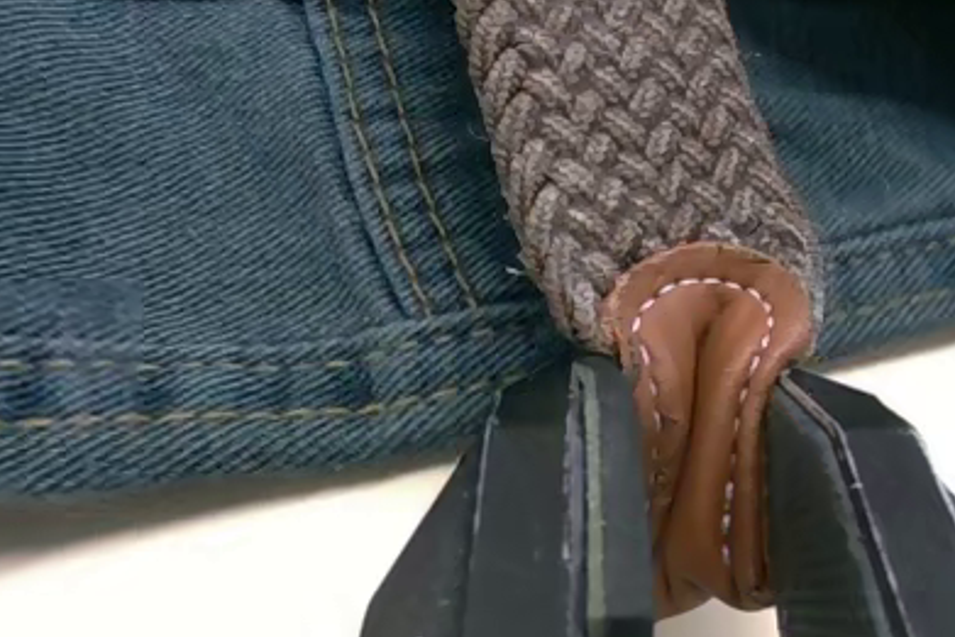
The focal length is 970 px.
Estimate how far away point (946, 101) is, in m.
0.15
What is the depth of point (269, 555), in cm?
11.3
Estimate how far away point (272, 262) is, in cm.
11.4
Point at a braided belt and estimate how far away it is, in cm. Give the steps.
Pixel: (670, 247)
Endpoints: (517, 230), (772, 154)
Apparent size = √((772 - 517)² + (230 - 154)²) = 266 px
Real size ≈ 2.9 cm
Depth = focal length × real size / apparent size = 970 × 2.9 / 266 = 10.6 cm
